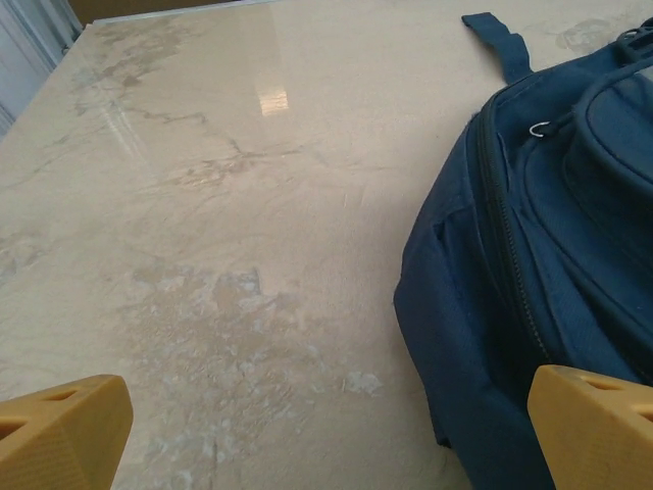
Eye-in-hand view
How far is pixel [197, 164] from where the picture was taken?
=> Approx. 0.270 m.
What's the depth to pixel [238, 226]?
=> Approx. 0.232 m.
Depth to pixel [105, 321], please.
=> Approx. 0.203 m.
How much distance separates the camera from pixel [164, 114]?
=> Approx. 0.312 m.
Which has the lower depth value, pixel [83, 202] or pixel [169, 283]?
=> Pixel [169, 283].
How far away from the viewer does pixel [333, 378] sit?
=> Approx. 0.173 m.
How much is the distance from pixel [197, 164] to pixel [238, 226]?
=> Approx. 0.068 m.
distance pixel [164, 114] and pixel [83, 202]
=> Approx. 0.096 m.
